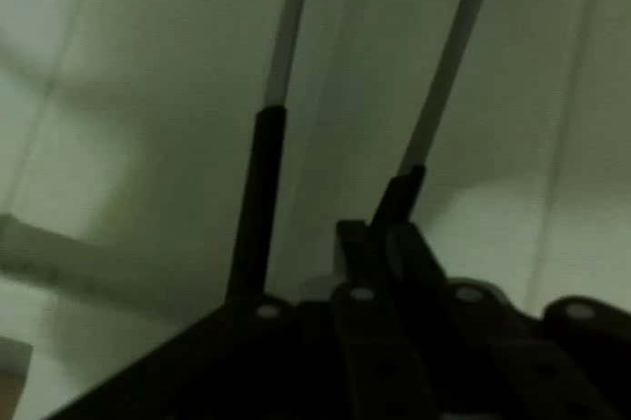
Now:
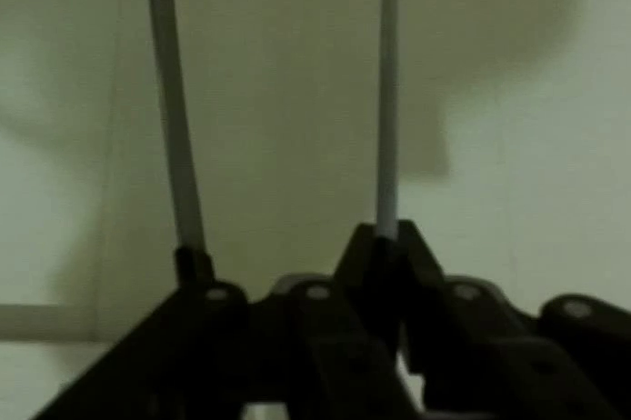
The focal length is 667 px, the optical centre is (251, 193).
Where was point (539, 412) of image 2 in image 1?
on the gripper
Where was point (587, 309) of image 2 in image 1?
on the gripper
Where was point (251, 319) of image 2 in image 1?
on the gripper
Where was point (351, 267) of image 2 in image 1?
on the gripper
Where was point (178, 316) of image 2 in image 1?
on the gripper
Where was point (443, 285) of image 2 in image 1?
on the gripper
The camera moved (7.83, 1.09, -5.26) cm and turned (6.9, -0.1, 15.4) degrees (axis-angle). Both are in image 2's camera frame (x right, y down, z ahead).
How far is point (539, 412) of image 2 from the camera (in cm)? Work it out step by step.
Match in image 1: it moves with the camera, so can't triangulate
Depth by eye ~ 8.8 cm
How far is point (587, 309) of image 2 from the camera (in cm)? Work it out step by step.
Match in image 1: it moves with the camera, so can't triangulate
Depth by eye ~ 11.9 cm
